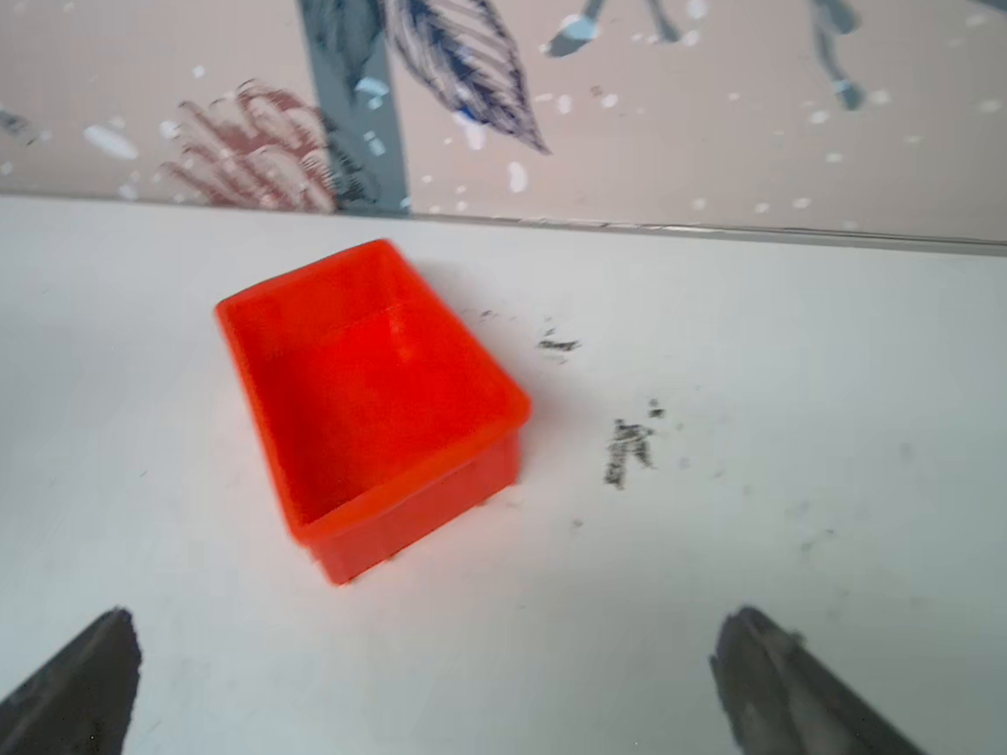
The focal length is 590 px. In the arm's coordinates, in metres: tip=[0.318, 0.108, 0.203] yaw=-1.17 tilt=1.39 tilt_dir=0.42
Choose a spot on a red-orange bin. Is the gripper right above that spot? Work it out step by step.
Red-orange bin: pixel (390, 413)
Going straight down, the gripper lands: below the image
Gap right in the image ≈ -0.039 m
Gap up in the image ≈ 0.221 m
Image right, in the arm's axes = (cos(yaw), sin(yaw)) = (cos(-1.17), sin(-1.17)) = (0.390, -0.921)
Image up, in the arm's axes = (-sin(yaw), cos(yaw)) = (0.921, 0.390)
Move = gap right * image right + gap up * image up = -0.039 * (0.390, -0.921) + 0.221 * (0.921, 0.390) = (0.188, 0.122) m
New position = tip + move = (0.318, 0.108) + (0.188, 0.122) = (0.506, 0.230) m
Distance to move = sqrt(0.188^2 + 0.122^2) = 0.224 m
Lined up (within 0.02 m)? 0.224 >= 0.02, so no
